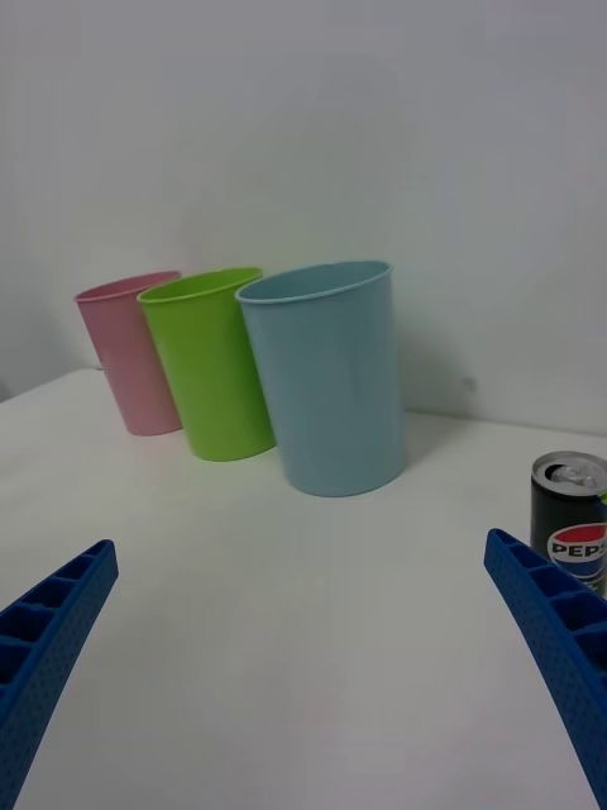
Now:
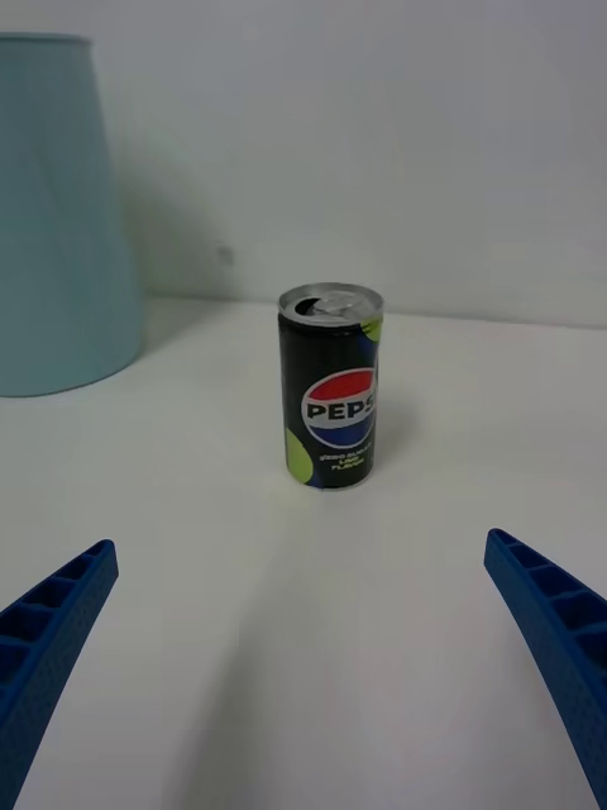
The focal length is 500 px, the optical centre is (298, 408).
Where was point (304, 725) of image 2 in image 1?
[553, 780]
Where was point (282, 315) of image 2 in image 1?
[534, 480]
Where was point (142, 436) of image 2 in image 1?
[414, 540]
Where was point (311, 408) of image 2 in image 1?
[555, 546]
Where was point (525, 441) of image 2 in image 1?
out of view
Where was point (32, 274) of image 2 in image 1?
[343, 419]
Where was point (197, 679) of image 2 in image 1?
[474, 728]
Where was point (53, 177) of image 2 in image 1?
[363, 359]
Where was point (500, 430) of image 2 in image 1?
out of view
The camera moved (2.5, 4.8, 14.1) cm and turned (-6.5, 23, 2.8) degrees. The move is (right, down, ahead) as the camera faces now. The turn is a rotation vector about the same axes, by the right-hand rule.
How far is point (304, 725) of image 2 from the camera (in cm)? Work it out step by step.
Match in image 1: (553, 780)
Lens distortion: too large to triangulate
Estimated depth ≈ 17.8 cm
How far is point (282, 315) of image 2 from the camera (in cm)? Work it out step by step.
Match in image 1: (534, 480)
Lens distortion: small
Corrected for the turn = (534, 480) rotated by (6.5, -23, -2.8) degrees = (318, 412)
Parallax in y = 412 − 315 = 97 px
Pixels from centre = 412 − 408 = 4 px
Depth = (focal length × move down − pixels from centre × move ahead) ÷ parallax = (500 × 4.8 − 4 × 14.1) ÷ 97 = (2400 − 56.4) ÷ 97 = 2343.6 ÷ 97 = 24.2 cm
